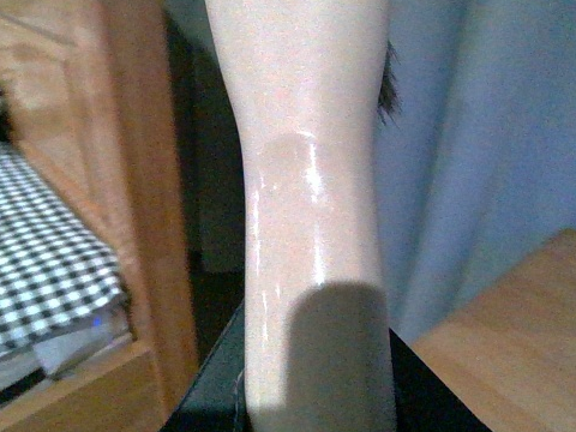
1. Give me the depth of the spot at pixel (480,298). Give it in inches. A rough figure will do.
Approximately 22 inches.
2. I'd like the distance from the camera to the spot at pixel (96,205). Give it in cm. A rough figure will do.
Approximately 50 centimeters.
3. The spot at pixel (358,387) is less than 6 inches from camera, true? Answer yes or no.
Yes.
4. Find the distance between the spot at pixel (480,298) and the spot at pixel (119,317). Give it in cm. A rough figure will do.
Approximately 41 centimeters.
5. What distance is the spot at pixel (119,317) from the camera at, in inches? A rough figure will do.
Approximately 20 inches.
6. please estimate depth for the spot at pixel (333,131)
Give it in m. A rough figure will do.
Approximately 0.08 meters.
